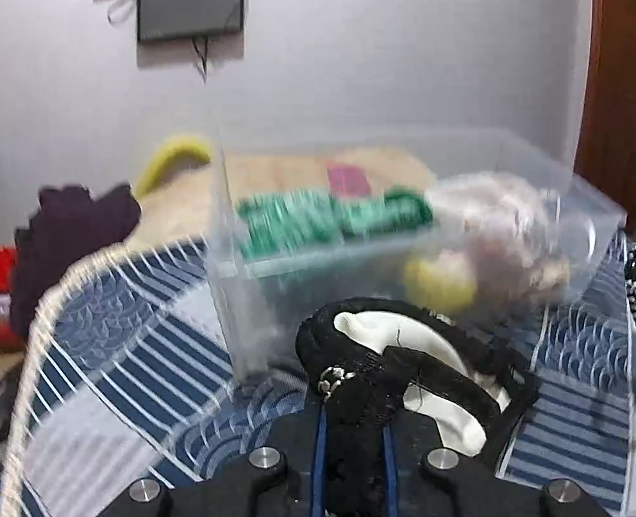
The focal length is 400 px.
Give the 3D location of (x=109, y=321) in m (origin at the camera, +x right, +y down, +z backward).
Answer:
(-0.141, 0.040, -0.238)

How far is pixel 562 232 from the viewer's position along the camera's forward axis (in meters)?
0.194

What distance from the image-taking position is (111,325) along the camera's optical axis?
0.235 m

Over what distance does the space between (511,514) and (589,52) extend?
8.424ft

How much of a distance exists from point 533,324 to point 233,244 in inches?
7.44

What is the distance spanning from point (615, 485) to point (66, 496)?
274mm

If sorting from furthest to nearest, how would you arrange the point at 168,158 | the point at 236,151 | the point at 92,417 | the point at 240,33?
1. the point at 168,158
2. the point at 240,33
3. the point at 236,151
4. the point at 92,417

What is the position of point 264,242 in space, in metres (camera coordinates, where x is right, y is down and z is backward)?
(-0.027, -0.008, -0.198)

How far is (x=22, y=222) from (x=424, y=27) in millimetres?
1926

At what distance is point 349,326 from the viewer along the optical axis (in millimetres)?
135

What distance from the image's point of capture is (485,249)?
18.8cm

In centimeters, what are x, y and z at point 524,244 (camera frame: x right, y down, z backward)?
(11.1, -0.9, -19.3)

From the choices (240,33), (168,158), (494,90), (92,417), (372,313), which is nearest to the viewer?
(372,313)

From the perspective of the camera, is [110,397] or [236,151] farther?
[236,151]

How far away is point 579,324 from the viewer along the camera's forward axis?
0.223 metres

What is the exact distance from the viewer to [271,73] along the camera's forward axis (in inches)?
56.23

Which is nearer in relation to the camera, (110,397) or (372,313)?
(372,313)

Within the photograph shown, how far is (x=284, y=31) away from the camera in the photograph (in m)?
1.359

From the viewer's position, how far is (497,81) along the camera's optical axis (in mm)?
1695

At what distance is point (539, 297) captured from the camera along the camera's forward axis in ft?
0.755

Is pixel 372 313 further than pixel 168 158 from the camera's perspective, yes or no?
No

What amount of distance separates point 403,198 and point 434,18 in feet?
5.530

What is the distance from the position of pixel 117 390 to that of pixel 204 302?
3.27 inches
